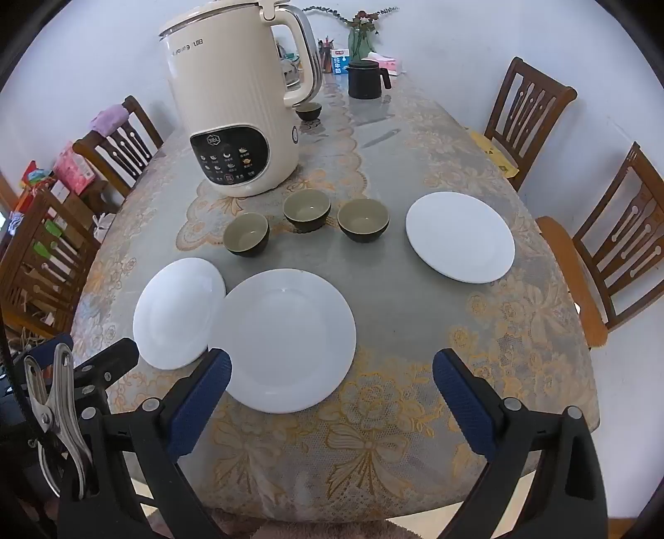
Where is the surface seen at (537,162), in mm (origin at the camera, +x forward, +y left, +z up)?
(727, -861, 487)

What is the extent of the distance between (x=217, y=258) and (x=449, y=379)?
0.313 metres

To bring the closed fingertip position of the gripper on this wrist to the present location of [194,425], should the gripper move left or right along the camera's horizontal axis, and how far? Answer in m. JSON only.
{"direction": "left", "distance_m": 0.048}

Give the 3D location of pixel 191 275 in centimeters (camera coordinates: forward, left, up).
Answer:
(30.3, 18.5, 0.5)

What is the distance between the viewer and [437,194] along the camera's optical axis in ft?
1.068

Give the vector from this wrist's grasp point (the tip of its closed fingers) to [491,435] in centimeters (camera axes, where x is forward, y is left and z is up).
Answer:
(-7.5, -4.6, -1.0)

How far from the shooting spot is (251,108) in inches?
9.97

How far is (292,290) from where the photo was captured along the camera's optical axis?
0.272m

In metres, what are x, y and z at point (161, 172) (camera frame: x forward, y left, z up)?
(0.481, 0.413, 0.258)

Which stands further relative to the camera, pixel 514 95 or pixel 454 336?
pixel 514 95

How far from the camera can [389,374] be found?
0.747ft

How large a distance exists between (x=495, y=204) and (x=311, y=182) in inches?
11.53

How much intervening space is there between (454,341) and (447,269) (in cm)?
8.2

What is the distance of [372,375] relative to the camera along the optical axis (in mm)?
229

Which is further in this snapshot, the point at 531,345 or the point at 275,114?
the point at 275,114

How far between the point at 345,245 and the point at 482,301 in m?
0.176

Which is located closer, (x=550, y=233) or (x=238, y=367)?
(x=238, y=367)

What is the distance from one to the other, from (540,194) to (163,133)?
1.911m

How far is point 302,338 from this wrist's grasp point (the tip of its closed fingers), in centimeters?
12.5

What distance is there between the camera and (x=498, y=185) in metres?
0.352

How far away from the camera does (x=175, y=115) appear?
95.2 centimetres

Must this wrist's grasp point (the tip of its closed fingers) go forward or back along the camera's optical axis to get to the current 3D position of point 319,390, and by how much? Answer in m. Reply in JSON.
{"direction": "forward", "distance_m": 0.086}

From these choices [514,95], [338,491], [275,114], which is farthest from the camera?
[514,95]

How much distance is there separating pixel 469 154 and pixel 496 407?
49.0 centimetres

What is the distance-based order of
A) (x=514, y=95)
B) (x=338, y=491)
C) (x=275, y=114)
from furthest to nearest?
(x=514, y=95), (x=275, y=114), (x=338, y=491)

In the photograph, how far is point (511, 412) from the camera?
57mm

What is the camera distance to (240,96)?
235mm
